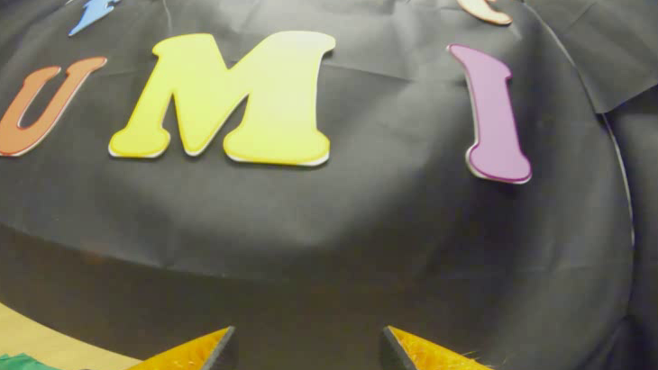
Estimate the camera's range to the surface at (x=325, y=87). approximately 43.0 cm
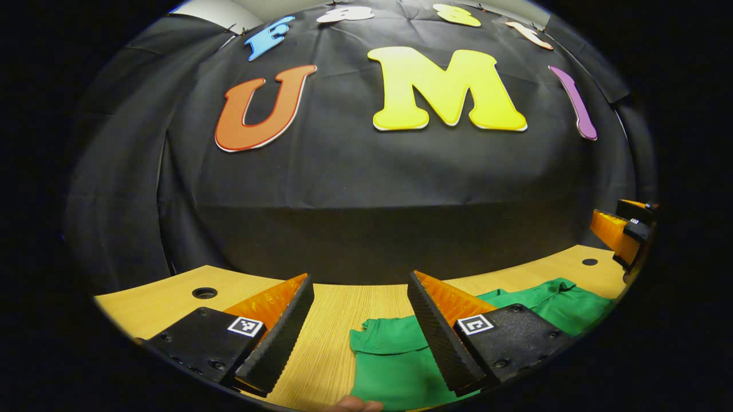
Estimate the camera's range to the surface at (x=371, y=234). approximately 33.8 cm
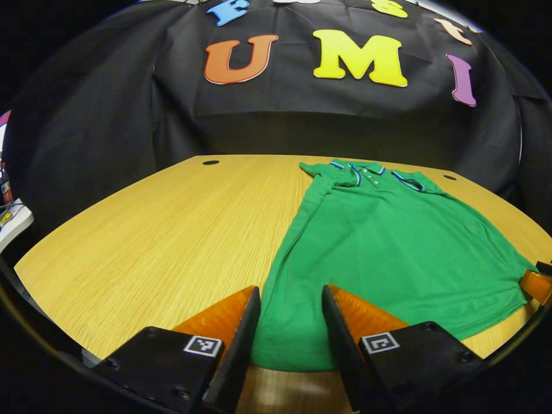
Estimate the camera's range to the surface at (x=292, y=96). approximately 52.9 cm
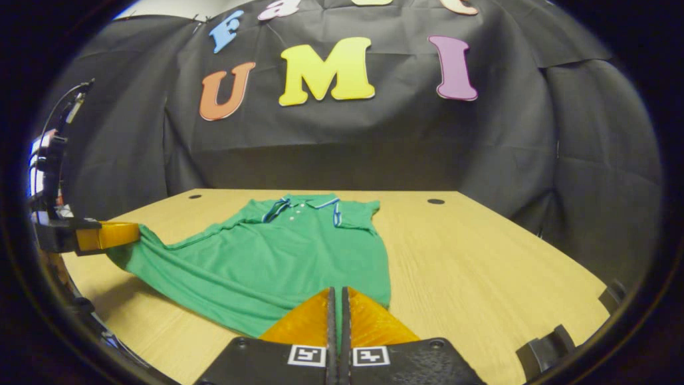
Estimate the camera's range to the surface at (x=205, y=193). approximately 76.8 cm
